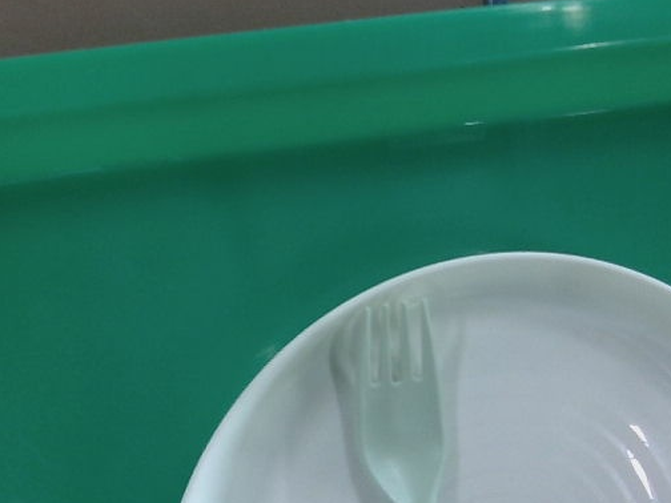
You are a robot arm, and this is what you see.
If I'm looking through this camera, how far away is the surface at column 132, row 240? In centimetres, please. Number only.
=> 17.4
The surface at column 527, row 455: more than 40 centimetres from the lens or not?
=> no
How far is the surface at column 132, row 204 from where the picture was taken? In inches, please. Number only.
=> 6.9
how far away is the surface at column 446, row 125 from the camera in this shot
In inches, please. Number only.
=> 7.1
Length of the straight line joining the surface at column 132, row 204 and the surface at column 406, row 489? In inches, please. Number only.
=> 4.4
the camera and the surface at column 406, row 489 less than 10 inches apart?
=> yes
